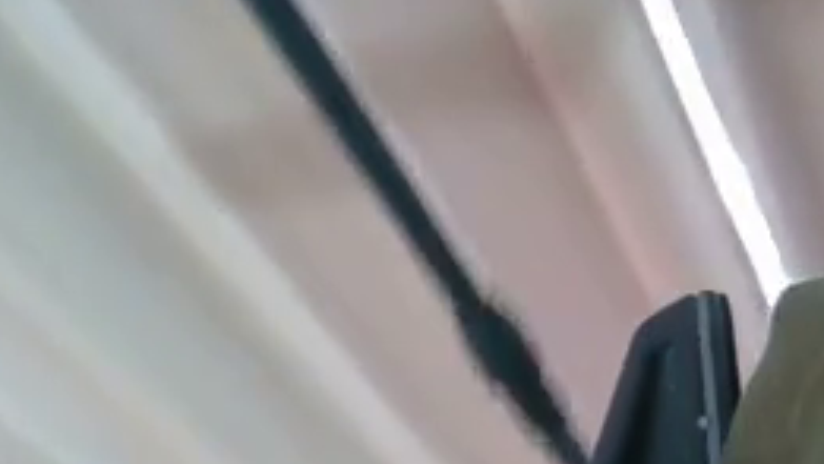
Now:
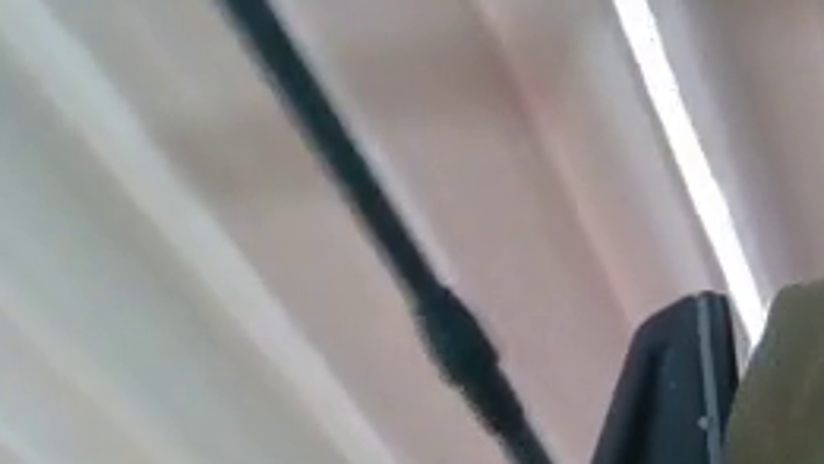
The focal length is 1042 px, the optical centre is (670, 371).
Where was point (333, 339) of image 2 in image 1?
[364, 338]
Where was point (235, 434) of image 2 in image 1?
[270, 433]
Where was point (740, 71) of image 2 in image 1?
[765, 62]
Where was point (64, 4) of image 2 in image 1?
[91, 17]
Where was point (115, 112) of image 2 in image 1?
[144, 121]
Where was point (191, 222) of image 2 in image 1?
[221, 228]
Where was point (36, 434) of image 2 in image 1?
[75, 438]
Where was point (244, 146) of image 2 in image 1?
[272, 152]
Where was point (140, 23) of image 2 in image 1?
[166, 33]
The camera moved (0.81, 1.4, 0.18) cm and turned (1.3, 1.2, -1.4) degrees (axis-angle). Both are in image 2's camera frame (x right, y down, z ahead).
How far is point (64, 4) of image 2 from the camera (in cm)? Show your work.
Same point in image 1: (91, 17)
Lens distortion: small
Without the rotation = (91, 17) rotated by (-1.3, -1.2, 1.4) degrees = (75, 25)
Disparity in y = 25 - 4 = 21 px
Pixels from centre = 25 - 371 = -346 px
Depth = (focal length * move down - pixels from centre * move ahead) / disparity = (1042 * 1.4 - (-346) * 0.18) / 21 = (1458.8 - (-62.28)) / 21 = 1521.08 / 21 = 72.4 cm
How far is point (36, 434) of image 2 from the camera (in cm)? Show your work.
Same point in image 1: (75, 438)
Lens distortion: small
Without the rotation = (75, 438) rotated by (-1.3, -1.2, 1.4) degrees = (43, 448)
Disparity in y = 448 - 434 = 14 px
Pixels from centre = 448 - 371 = 77 px
Depth = (focal length * move down - pixels from centre * move ahead) / disparity = (1042 * 1.4 - 77 * 0.18) / 14 = (1458.8 - 13.86) / 14 = 1444.94 / 14 = 103.2 cm
